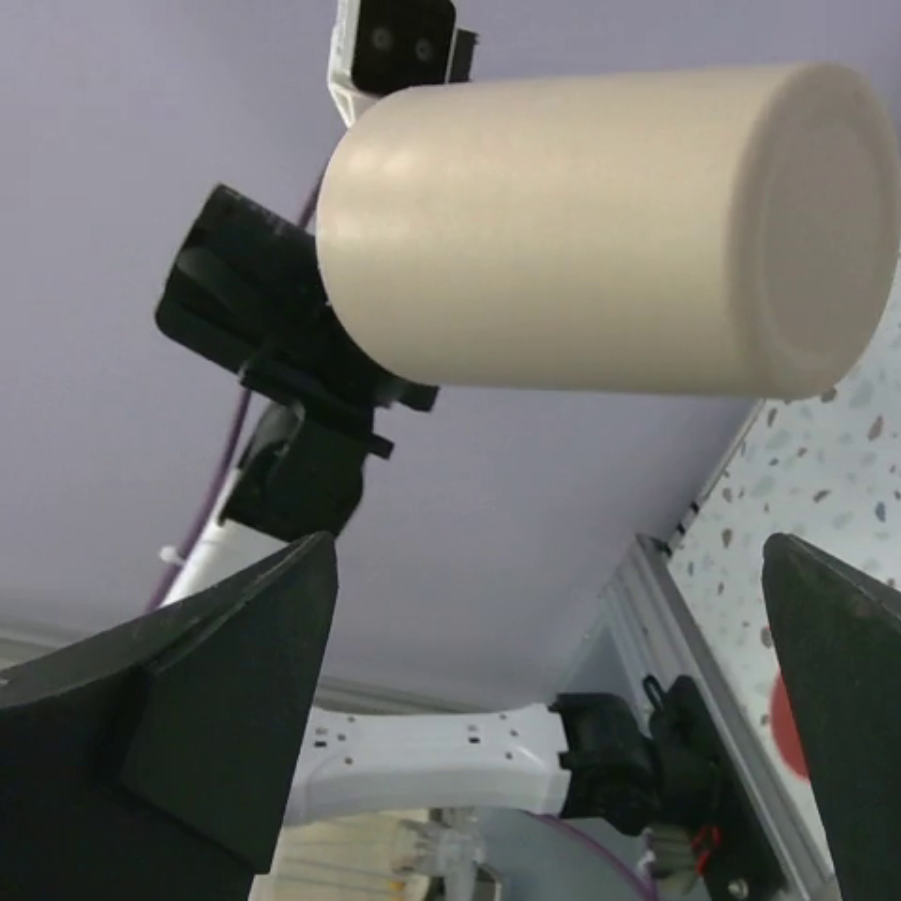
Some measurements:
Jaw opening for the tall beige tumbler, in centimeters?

roughly 6.5 cm

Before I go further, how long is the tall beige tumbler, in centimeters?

roughly 13.9 cm

